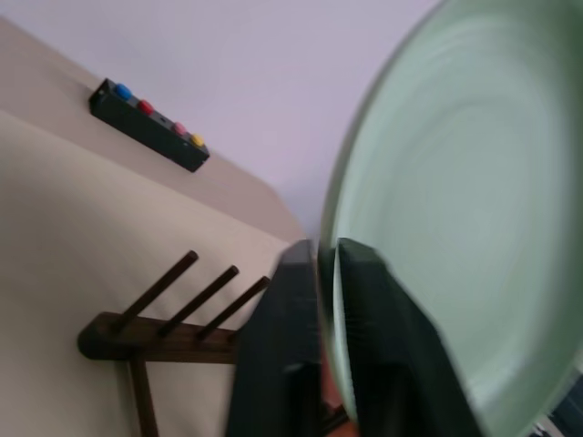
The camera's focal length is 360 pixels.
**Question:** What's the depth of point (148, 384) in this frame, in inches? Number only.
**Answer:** 8.8

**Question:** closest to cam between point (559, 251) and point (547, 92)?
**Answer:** point (547, 92)

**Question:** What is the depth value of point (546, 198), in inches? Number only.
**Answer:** 7.1

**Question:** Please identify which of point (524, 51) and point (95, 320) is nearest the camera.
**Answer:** point (524, 51)

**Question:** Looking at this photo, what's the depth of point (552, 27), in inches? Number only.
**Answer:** 5.6

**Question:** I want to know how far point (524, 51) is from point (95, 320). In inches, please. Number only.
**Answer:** 10.6

